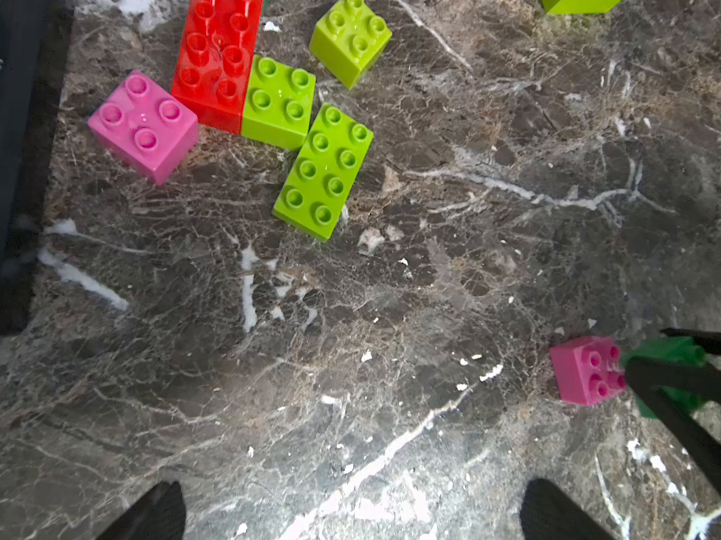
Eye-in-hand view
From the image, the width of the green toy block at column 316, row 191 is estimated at thirty-one millimetres.
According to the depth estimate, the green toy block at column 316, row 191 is one hundred ninety-six millimetres from the camera.
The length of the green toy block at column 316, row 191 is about sixty-four millimetres.
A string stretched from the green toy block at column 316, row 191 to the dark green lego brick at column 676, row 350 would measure one hundred ninety-nine millimetres.
